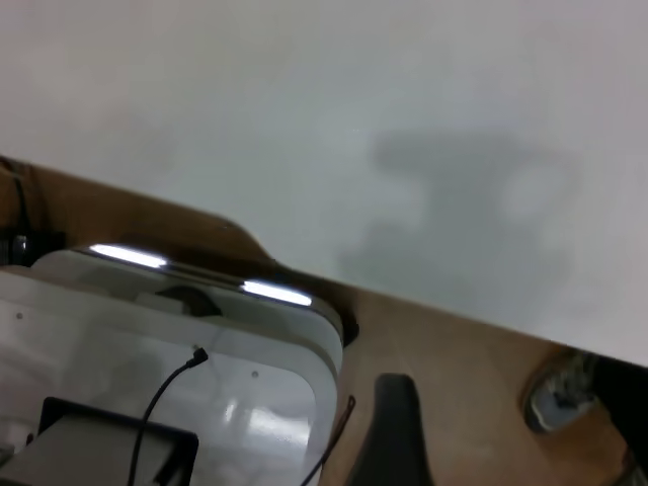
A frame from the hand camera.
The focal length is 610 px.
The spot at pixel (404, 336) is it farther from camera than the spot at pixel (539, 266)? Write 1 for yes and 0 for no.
1
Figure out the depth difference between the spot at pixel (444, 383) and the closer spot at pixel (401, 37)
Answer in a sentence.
Seen from the camera, the spot at pixel (444, 383) lies further off than the spot at pixel (401, 37) by about 3.7 feet.
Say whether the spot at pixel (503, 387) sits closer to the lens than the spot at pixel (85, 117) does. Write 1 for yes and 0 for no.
0
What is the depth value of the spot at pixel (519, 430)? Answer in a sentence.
The scene depth at the spot at pixel (519, 430) is 5.1 feet.
